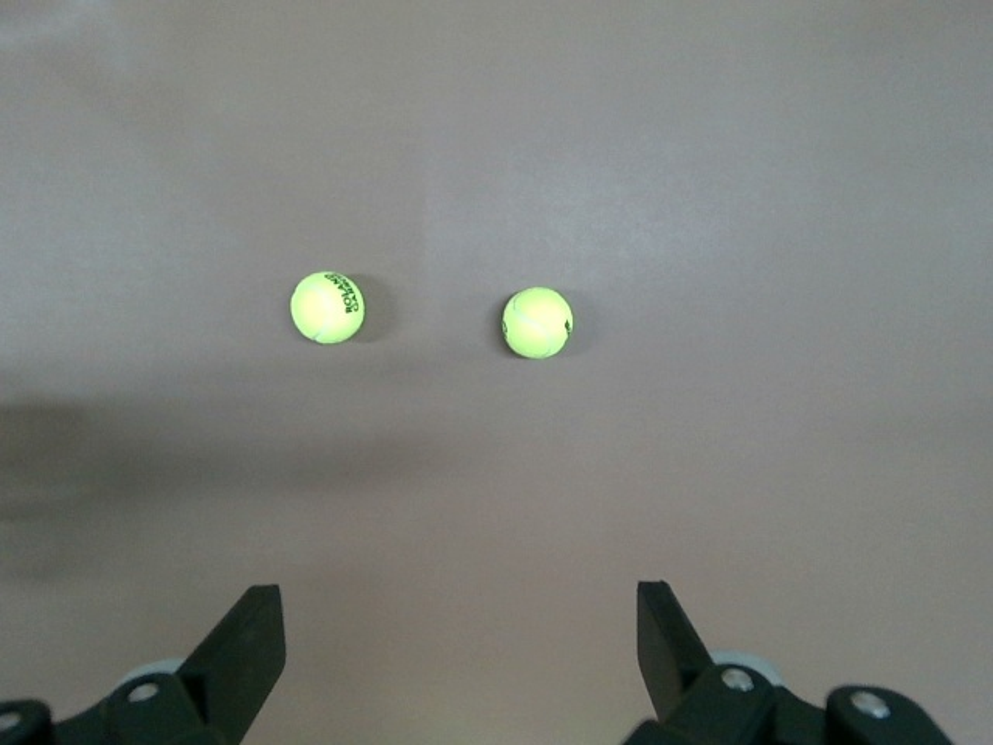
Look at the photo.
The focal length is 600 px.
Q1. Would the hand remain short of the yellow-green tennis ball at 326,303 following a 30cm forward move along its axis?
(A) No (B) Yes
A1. (B) Yes

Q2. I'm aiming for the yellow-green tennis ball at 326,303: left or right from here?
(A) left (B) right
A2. (A) left

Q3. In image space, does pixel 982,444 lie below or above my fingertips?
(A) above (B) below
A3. (A) above

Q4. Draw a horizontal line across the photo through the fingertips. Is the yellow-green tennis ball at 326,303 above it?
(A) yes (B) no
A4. (A) yes

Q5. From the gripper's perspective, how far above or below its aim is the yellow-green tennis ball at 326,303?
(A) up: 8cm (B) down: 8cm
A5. (A) up: 8cm

